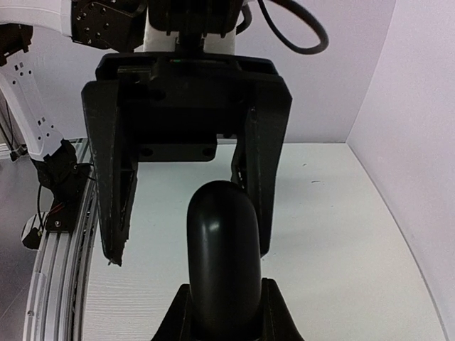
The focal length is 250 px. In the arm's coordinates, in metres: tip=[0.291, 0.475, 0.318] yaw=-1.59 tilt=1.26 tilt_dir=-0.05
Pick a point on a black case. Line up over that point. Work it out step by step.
Black case: pixel (221, 241)
Going straight down, the gripper lands at: (221, 295)
Offset right in the image ≈ -0.003 m
Offset up in the image ≈ 0.005 m
Image right, in the arm's axes = (cos(yaw), sin(yaw)) = (cos(-1.59), sin(-1.59)) = (-0.019, -1.000)
Image up, in the arm's axes = (-sin(yaw), cos(yaw)) = (1.000, -0.019)
Move = offset right × image right + offset up × image up = -0.003 × (-0.019, -1.000) + 0.005 × (1.000, -0.019) = (0.005, 0.003) m
Target = tip + move = (0.291, 0.475) + (0.005, 0.003) = (0.296, 0.478) m
Length of the move = √(0.005² + 0.003²) = 0.006 m
Lined up already (within 0.02 m)? 0.006 < 0.02, so yes
